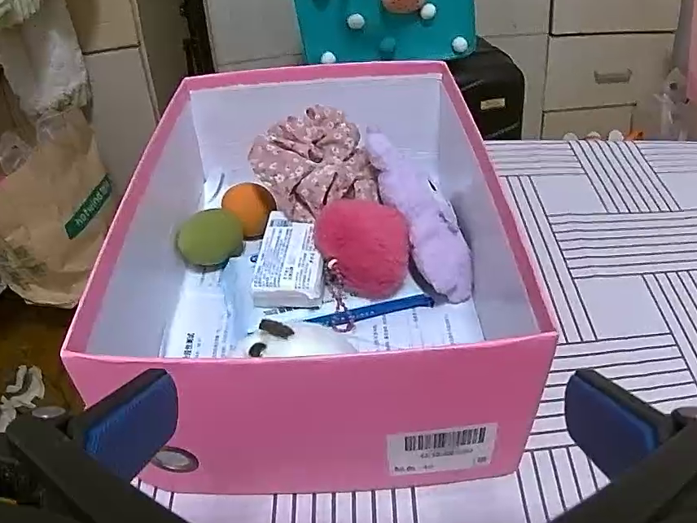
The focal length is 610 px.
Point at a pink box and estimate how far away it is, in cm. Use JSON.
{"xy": [324, 423], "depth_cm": 24.1}
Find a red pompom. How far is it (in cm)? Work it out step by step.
Pixel: (365, 235)
Edge pixels: (362, 199), (362, 296)
Apparent size = 296 − 199 = 97 px
Real size ≈ 5.8 cm
Depth = focal length × real size / apparent size = 610 × 5.8 / 97 = 36.5 cm
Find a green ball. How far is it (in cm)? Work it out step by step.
Pixel: (211, 235)
Edge pixels: (195, 213), (225, 260)
Apparent size = √((225 − 195)² + (260 − 213)²) = 56 px
Real size ≈ 3.8 cm
Depth = focal length × real size / apparent size = 610 × 3.8 / 56 = 41.4 cm
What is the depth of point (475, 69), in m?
0.999
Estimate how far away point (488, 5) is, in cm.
112.6
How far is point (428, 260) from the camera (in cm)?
36.4
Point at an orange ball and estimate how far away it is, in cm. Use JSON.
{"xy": [247, 203], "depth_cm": 42.8}
